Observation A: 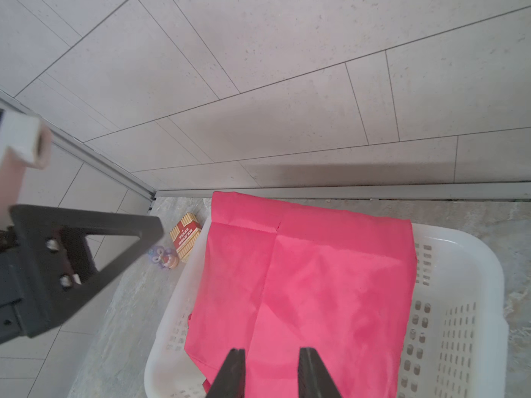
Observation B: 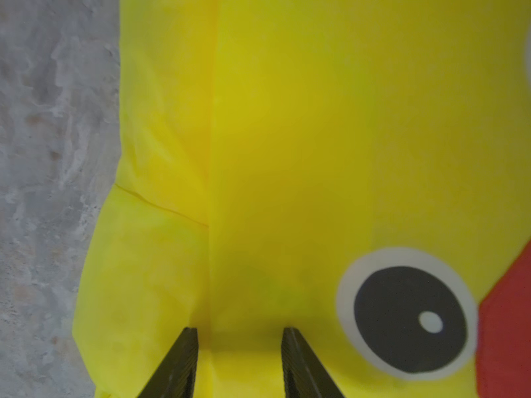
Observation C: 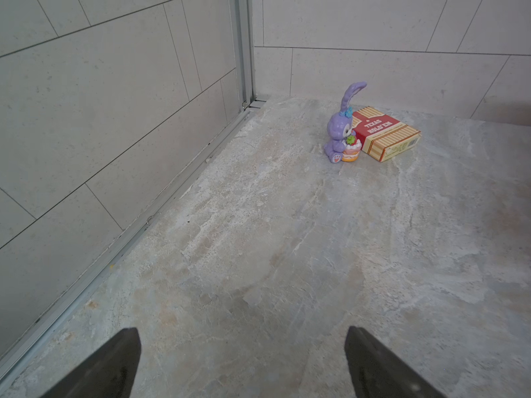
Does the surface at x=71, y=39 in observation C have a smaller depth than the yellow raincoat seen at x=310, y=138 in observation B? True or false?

False

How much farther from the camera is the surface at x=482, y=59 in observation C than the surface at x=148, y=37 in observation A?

2.2 inches

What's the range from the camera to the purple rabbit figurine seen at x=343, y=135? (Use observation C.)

11.5 inches

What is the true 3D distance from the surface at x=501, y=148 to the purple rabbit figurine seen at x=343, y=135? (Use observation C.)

8.2 inches

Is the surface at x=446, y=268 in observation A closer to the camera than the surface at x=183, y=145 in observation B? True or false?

False

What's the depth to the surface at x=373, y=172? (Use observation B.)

3.7 inches

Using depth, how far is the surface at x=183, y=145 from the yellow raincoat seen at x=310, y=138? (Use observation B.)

2.0 inches

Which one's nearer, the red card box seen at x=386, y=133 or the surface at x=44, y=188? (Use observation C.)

The surface at x=44, y=188

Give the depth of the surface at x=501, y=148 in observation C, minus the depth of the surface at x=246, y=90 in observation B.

8.9 inches

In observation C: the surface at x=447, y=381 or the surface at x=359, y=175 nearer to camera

The surface at x=447, y=381

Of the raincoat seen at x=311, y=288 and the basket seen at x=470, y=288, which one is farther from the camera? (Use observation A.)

The raincoat

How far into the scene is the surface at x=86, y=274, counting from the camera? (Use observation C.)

8.8 inches

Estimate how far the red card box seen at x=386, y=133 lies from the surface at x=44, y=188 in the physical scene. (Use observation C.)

16.0 inches

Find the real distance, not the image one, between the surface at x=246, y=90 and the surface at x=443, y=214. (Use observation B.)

3.5 inches

